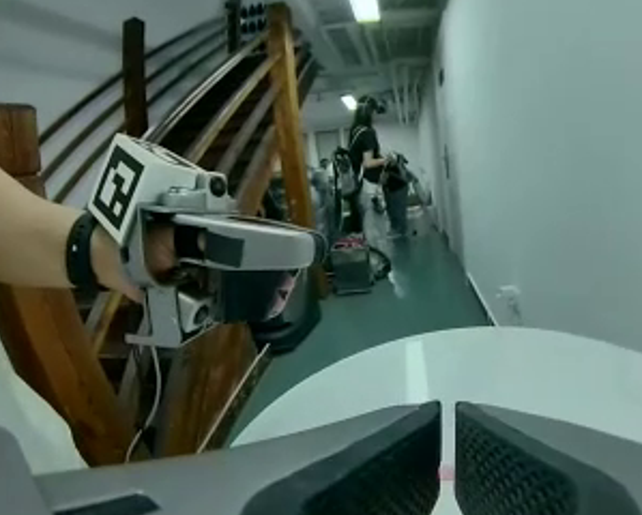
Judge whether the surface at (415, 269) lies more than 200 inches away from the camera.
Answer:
No.
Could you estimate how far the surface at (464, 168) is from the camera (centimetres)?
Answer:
188.7
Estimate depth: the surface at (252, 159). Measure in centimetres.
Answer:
213.2
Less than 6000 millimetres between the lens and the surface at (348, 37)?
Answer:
Yes.
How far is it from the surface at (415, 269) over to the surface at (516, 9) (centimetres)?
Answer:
246.8
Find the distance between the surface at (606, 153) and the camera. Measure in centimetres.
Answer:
42.6
